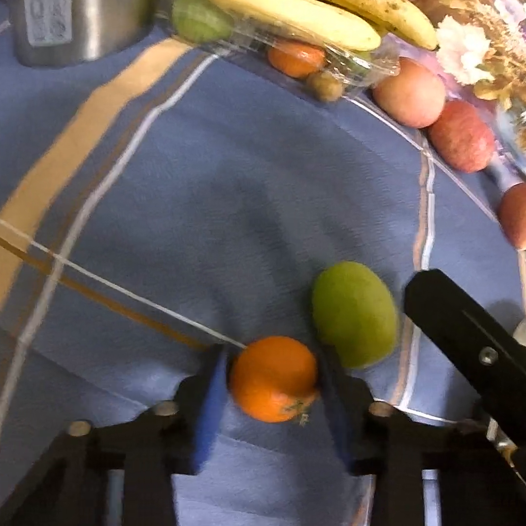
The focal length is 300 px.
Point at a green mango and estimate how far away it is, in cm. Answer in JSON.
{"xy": [354, 316], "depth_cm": 12.1}
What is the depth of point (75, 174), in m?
0.12
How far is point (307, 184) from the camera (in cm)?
16.8
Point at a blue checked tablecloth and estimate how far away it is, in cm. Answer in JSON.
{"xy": [177, 204], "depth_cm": 13.5}
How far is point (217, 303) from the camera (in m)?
0.13
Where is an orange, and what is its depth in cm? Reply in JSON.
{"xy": [271, 379], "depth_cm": 10.4}
